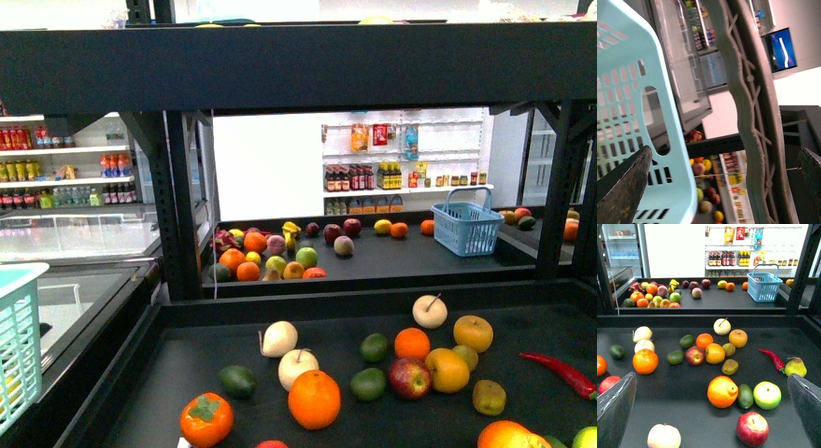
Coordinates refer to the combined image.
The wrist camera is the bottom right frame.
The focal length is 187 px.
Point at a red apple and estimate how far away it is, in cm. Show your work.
Location: (751, 428)
Edges: (736, 429), (769, 429)
Apparent span = 769 - 736 = 33 px
Real span ≈ 8.1 cm
Depth = focal length × real span / apparent span = 187 × 8.1 / 33 = 45.9 cm
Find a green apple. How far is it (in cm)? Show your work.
Location: (766, 395)
Edges: (753, 395), (781, 395)
Apparent span = 781 - 753 = 28 px
Real span ≈ 8.5 cm
Depth = focal length × real span / apparent span = 187 × 8.5 / 28 = 56.8 cm
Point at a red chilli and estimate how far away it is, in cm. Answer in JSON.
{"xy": [776, 359], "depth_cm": 76.3}
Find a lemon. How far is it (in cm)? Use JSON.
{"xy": [722, 285], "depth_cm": 168.1}
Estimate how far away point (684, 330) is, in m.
1.012
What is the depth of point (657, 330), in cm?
101.6
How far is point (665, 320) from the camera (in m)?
1.030
